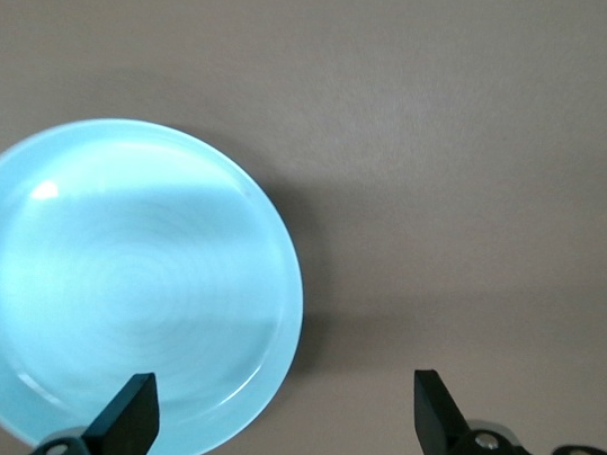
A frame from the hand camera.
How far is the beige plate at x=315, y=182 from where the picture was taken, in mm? This photo doesn't show any beige plate.
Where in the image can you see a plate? x=122, y=287
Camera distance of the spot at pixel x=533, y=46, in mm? The depth is 229 mm.
